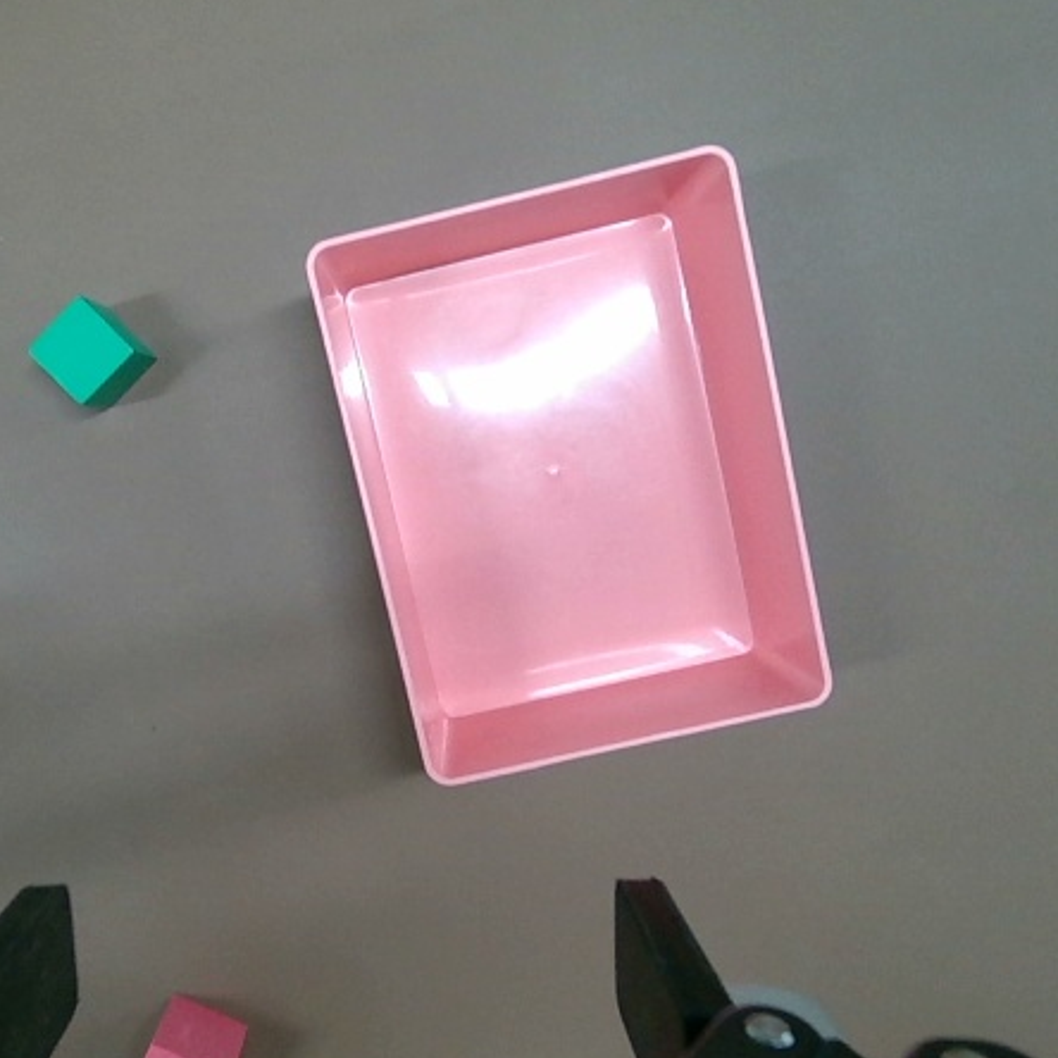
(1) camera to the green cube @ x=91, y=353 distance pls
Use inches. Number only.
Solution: 22.6
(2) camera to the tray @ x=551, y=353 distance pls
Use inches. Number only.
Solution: 24.1
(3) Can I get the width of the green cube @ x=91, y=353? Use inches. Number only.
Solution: 2.4
